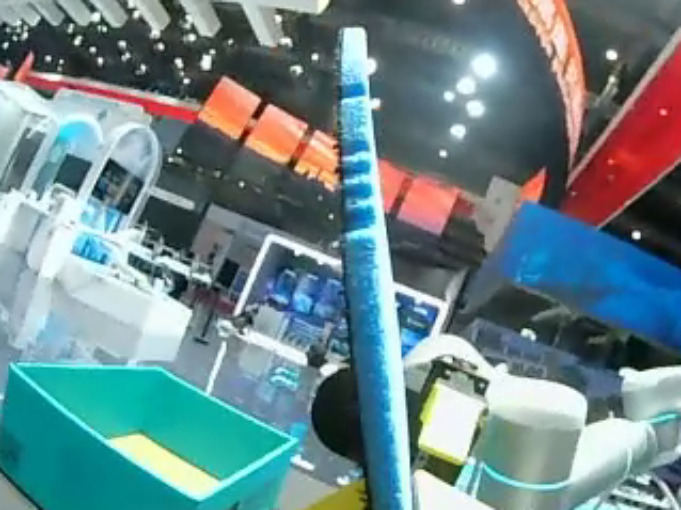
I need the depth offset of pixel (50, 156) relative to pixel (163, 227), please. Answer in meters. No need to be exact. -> -2.1 metres.
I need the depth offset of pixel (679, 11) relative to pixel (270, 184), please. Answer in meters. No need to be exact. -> -4.0 metres.
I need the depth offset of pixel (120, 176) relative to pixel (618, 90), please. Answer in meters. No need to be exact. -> 1.6 metres.
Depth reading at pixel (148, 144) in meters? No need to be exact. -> 6.2 metres.
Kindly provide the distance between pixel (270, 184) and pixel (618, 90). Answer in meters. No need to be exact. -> 5.2 metres.
